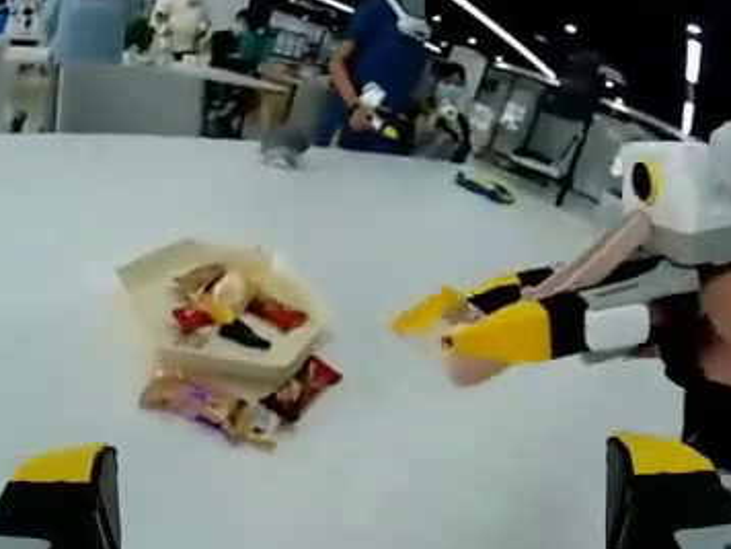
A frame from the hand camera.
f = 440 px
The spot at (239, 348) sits 384 mm from the camera.
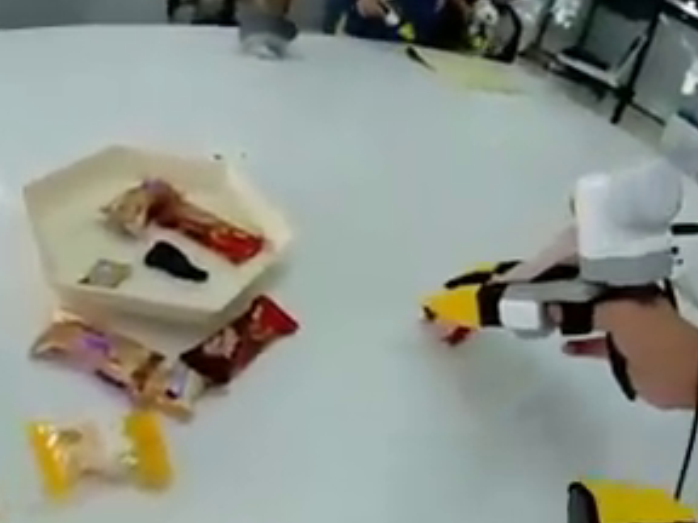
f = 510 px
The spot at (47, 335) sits 278 mm from the camera.
